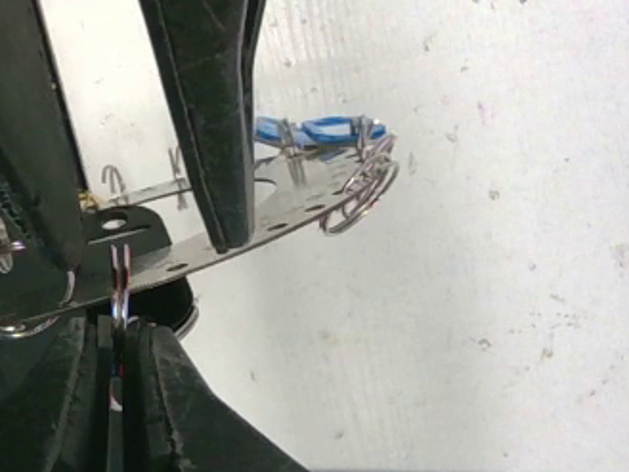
estimated 3D distance, the spot at pixel (612, 237) to the spot at pixel (335, 44): 17 centimeters
the spot at pixel (612, 237) depth (from camera): 46 centimeters
the spot at pixel (197, 150) ↔ the spot at pixel (465, 270) distance: 35 centimeters
the spot at pixel (350, 60) distance from lens: 41 centimeters
